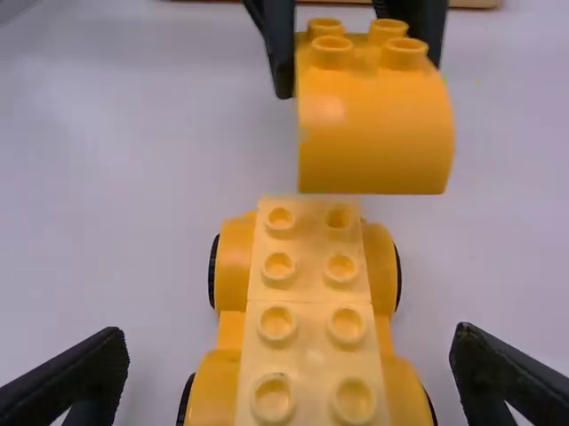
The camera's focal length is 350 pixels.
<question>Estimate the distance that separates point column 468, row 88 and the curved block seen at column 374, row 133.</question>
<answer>223 mm</answer>
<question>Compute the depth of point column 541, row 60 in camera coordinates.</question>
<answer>278 mm</answer>
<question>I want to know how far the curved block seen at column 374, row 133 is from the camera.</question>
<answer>69 mm</answer>
